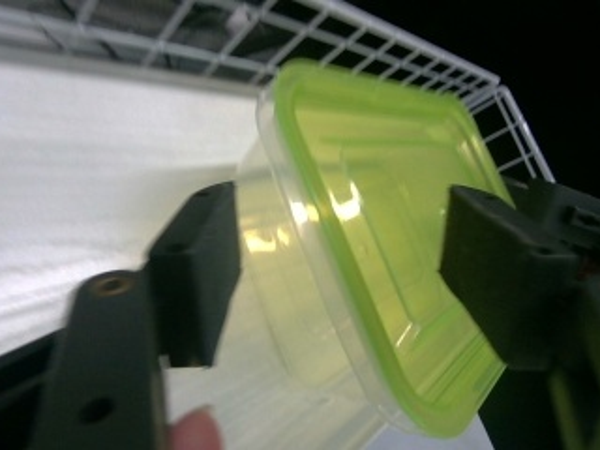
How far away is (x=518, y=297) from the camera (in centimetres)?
8.1

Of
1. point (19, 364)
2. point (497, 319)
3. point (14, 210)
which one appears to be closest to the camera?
point (19, 364)

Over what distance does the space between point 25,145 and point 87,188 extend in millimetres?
47

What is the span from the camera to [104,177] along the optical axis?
12.38 inches

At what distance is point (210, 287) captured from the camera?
0.085 m

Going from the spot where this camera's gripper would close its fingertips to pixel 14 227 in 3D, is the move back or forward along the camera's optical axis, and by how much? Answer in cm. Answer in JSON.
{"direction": "forward", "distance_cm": 15.7}

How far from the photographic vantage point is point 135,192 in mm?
327

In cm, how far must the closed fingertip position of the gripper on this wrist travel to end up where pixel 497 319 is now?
4.8

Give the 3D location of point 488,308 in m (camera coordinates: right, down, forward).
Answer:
(0.045, 0.020, 0.094)

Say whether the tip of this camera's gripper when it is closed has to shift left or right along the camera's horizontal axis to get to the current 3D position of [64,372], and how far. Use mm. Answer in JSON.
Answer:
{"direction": "left", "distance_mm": 40}

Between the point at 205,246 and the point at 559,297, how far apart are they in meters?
0.071

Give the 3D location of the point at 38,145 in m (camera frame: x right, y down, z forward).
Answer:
(-0.184, -0.056, 0.292)

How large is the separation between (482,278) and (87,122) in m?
0.322

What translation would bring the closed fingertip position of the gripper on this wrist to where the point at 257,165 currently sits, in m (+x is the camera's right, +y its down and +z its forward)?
(-0.031, -0.027, 0.111)

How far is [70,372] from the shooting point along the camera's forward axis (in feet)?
0.178

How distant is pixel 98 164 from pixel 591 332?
0.328 meters

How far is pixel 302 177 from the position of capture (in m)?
0.145

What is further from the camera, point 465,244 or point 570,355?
point 465,244

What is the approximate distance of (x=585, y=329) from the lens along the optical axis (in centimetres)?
6.8

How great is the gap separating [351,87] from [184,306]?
0.523ft

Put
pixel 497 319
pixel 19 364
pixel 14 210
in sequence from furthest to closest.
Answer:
pixel 14 210
pixel 497 319
pixel 19 364

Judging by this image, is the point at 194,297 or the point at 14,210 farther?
the point at 14,210

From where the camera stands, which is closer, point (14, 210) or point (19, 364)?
point (19, 364)

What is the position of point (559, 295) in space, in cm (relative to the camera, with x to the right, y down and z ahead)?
(5.1, 1.4, 7.8)

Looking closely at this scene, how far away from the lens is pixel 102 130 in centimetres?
32.8

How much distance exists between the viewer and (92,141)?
1.049 ft
